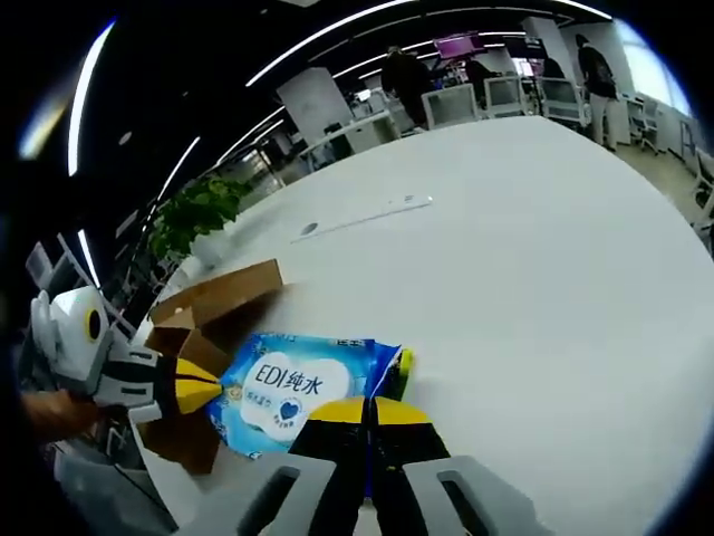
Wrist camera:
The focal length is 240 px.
Is the spot at pixel (173,250) less than 0.24 m away from where the picture was taken? Yes or no? Answer: no
How far into the scene is the spot at pixel (364,219), counting from the camera? Answer: roughly 0.390 m
Is the camera closer to the spot at pixel (475,209) than to the spot at pixel (558,390)? Yes or no? Answer: no
